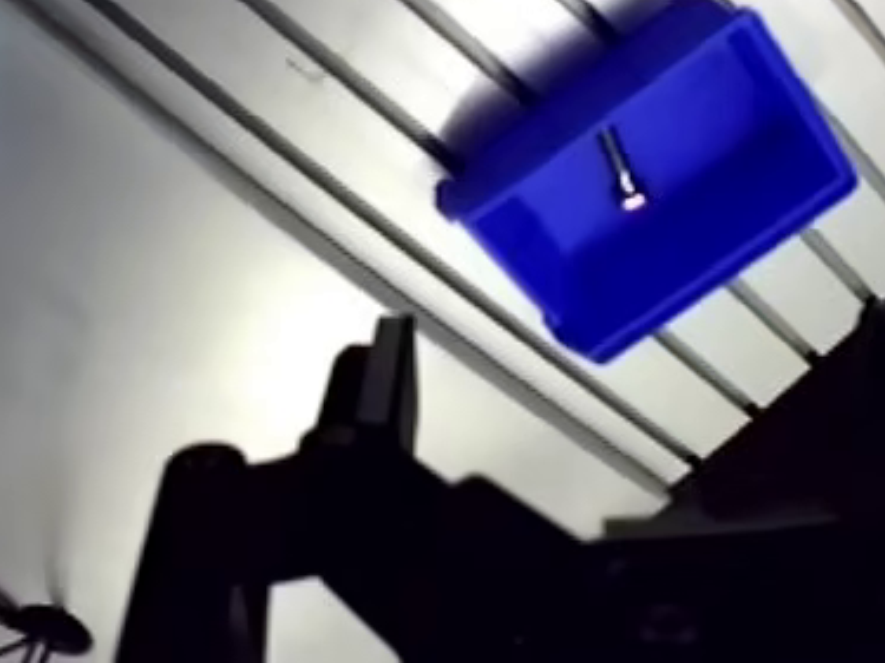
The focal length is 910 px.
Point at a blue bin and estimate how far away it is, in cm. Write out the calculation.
Position in the image: (706, 156)
Edge pixels: (573, 79), (725, 280)
Apparent size = sqrt((725 - 573)^2 + (280 - 79)^2) = 252 px
Physical size ≈ 11.8 cm
Distance from the camera = focal length * physical size / apparent size = 910 * 11.8 / 252 = 42.6 cm
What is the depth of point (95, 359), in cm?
48.7
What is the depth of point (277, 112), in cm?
43.9
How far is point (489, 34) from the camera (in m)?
0.427
